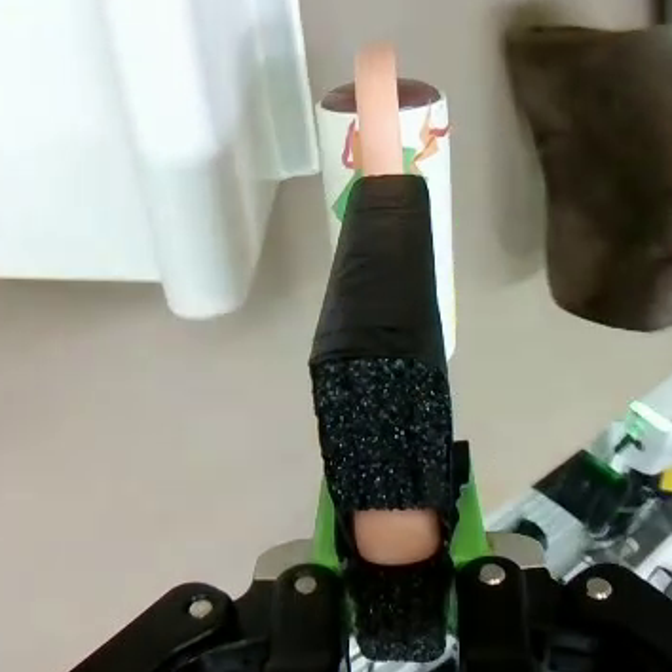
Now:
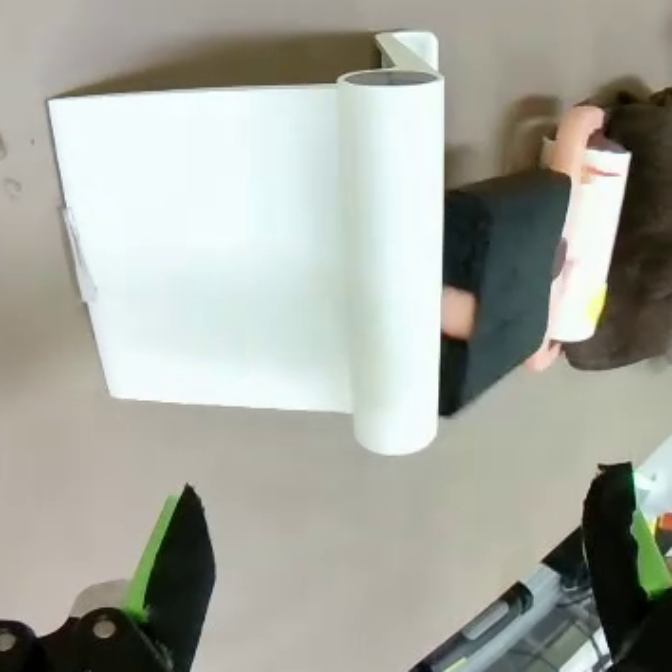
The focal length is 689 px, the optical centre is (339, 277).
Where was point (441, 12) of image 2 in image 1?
out of view
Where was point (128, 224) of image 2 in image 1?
out of view
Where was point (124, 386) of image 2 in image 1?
out of view
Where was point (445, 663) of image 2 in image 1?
hidden
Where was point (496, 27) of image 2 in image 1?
out of view
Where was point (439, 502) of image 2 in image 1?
hidden
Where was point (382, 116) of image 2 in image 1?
out of view
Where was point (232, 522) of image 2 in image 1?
[131, 412]
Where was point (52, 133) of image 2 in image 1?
out of view
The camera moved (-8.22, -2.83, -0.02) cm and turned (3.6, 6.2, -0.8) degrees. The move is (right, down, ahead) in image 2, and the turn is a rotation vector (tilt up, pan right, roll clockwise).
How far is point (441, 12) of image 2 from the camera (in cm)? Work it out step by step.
Match in image 1: out of view, so can't triangulate
Depth by eye ≈ 27.0 cm
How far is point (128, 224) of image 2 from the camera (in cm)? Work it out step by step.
Match in image 1: out of view, so can't triangulate
Depth by eye ≈ 19.6 cm
